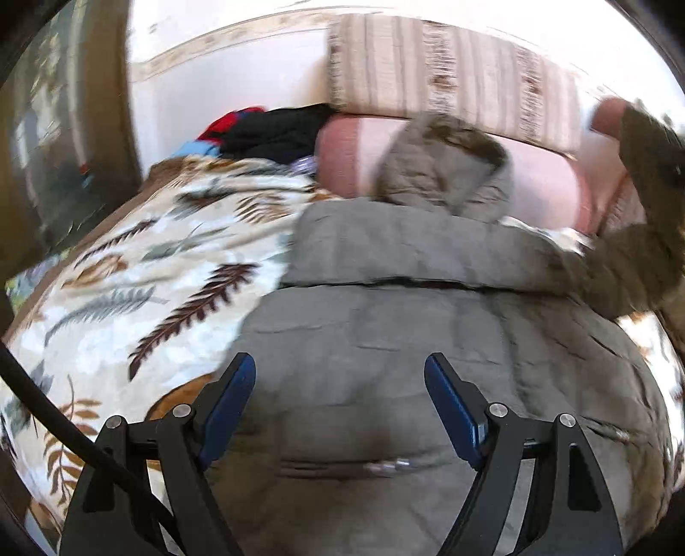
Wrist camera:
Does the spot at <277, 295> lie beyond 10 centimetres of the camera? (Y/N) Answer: Y.
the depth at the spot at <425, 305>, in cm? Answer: About 25.5 centimetres.
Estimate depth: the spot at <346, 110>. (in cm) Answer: The camera is 54.6 centimetres from the spot at <346, 110>.
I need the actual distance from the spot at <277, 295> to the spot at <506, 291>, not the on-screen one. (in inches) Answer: It comes to 10.8 inches.
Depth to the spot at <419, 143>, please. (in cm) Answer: Close to 41.4 centimetres.
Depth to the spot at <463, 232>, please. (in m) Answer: 0.292 metres, roughly.
